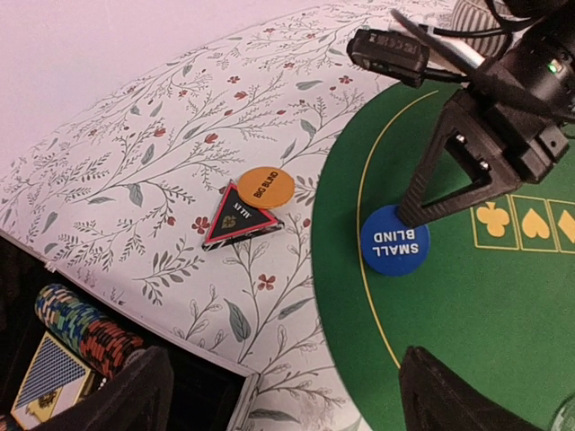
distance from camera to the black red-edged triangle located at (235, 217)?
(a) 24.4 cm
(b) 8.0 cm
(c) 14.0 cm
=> a
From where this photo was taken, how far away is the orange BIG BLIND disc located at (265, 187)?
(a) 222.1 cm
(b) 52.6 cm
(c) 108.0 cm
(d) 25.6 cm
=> d
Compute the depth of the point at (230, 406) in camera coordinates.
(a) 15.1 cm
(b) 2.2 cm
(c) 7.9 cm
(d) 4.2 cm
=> a
